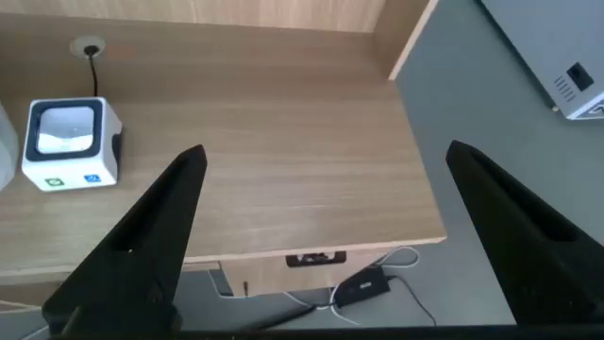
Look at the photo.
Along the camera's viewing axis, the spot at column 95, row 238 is 420 mm out.
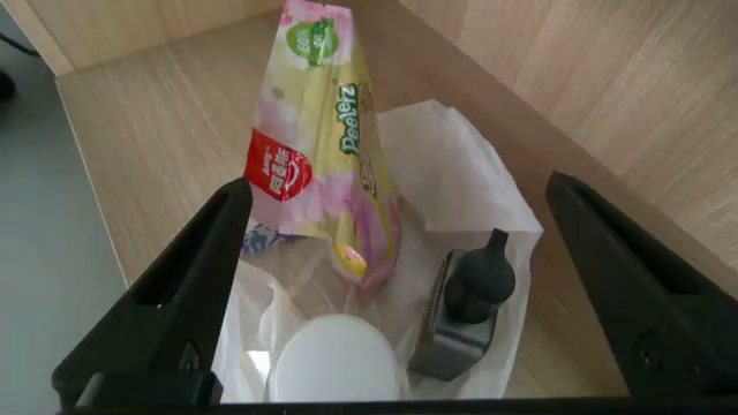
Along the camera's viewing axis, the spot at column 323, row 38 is 235 mm out.
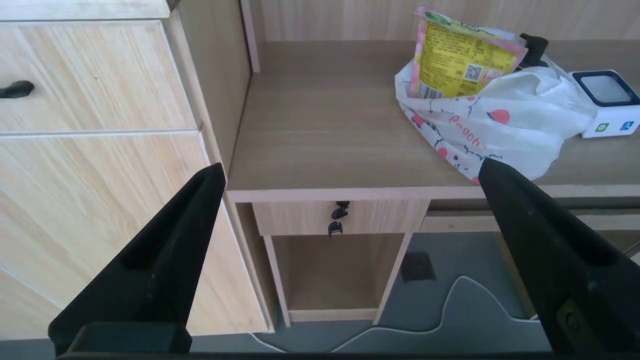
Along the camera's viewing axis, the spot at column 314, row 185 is 476 mm out.
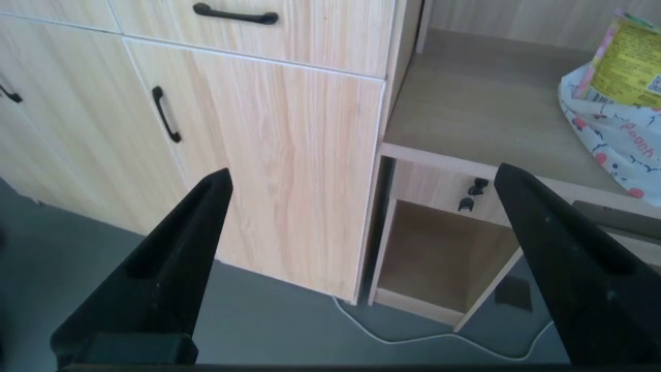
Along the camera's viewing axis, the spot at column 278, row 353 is 969 mm out.
